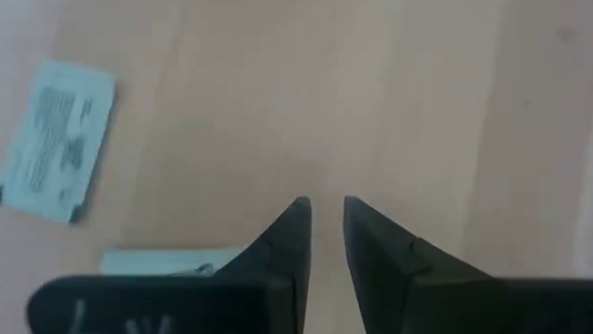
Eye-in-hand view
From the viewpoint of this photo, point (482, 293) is 4.1 cm away.
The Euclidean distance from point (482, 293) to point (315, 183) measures 9.4 cm.
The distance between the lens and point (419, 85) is 13.8 cm.
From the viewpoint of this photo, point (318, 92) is 13.4 cm away.
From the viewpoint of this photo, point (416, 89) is 13.8 cm away.
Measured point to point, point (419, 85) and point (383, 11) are 3.6 cm apart.
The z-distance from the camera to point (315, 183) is 13.4 cm.
